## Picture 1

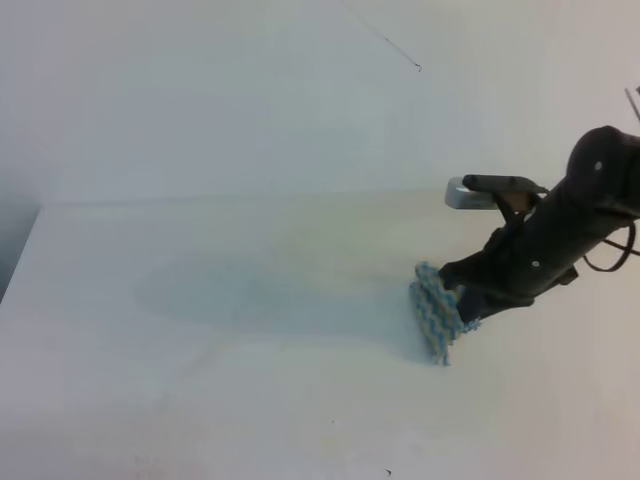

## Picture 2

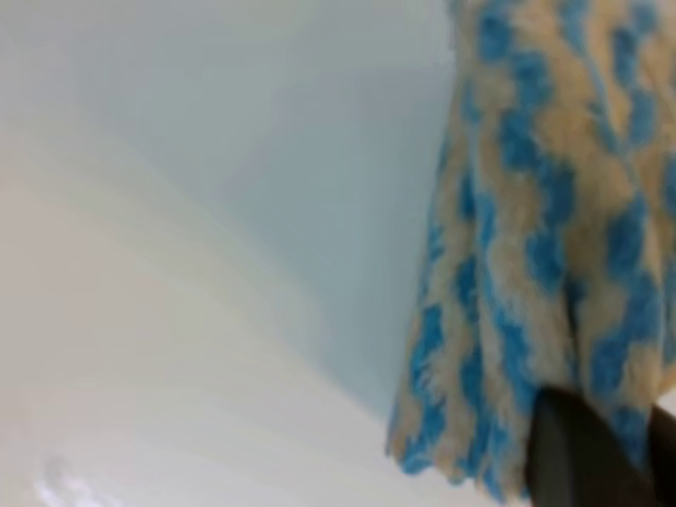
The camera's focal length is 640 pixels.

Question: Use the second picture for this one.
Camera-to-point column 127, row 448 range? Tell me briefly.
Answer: 21.6 cm.

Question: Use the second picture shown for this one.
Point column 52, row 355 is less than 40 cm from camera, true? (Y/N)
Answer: Y

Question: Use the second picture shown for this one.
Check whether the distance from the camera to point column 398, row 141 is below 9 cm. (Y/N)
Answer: N

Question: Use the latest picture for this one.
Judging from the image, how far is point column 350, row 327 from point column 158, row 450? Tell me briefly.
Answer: About 7.9 cm, straight-line.

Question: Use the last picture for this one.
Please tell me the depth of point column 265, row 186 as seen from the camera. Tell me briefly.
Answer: Depth: 19.0 cm.

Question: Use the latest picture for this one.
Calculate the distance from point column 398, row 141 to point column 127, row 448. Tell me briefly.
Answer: Somewhere around 13.4 cm.

